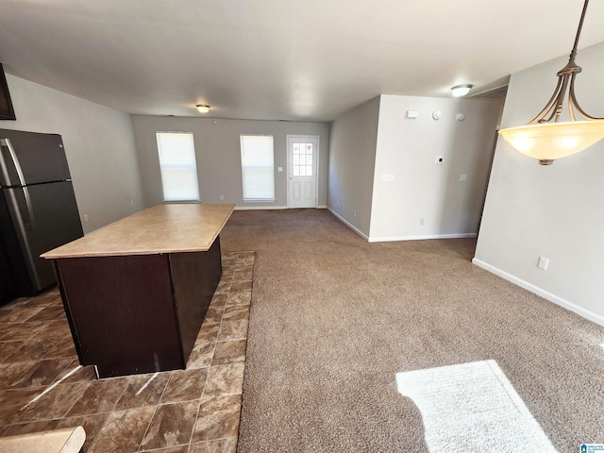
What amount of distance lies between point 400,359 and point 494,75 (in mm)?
3311

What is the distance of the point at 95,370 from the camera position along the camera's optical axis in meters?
1.60

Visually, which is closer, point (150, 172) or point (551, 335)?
point (551, 335)

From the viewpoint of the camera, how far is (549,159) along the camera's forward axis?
1156mm

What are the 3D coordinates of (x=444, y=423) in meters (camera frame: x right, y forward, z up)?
(0.78, 1.33, -1.08)

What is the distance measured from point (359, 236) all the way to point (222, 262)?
2.52m

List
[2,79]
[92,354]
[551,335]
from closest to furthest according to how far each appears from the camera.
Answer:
1. [92,354]
2. [551,335]
3. [2,79]

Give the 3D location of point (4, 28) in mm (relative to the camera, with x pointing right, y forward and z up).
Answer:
(-2297, 1872, 1526)

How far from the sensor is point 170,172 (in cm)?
619

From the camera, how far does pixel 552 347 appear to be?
1.87m

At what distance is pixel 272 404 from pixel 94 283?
4.21ft

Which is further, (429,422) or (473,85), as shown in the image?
(473,85)

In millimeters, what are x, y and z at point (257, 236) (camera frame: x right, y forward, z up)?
(-839, 4539, -185)

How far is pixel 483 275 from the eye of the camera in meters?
3.06

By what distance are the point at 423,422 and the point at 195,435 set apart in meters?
1.22

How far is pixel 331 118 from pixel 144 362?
18.7 ft

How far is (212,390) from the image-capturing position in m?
1.52

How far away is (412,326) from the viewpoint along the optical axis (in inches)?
83.4

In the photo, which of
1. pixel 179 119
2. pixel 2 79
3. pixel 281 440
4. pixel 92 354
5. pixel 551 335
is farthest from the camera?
pixel 179 119

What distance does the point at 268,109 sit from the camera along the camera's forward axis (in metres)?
4.75

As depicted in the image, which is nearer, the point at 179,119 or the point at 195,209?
the point at 195,209

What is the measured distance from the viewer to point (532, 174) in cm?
261

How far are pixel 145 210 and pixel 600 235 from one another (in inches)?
168
